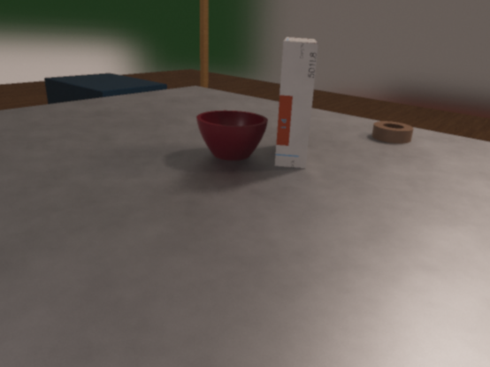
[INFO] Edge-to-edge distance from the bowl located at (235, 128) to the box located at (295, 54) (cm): 1.3 cm
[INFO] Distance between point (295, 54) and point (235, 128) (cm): 10.1 cm
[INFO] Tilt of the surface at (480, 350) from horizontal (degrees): 0 degrees
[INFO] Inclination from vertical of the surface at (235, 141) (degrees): 21 degrees
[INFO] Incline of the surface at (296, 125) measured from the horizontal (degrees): 90 degrees
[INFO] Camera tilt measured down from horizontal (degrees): 22 degrees
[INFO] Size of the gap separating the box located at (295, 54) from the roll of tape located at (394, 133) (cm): 13.0 cm
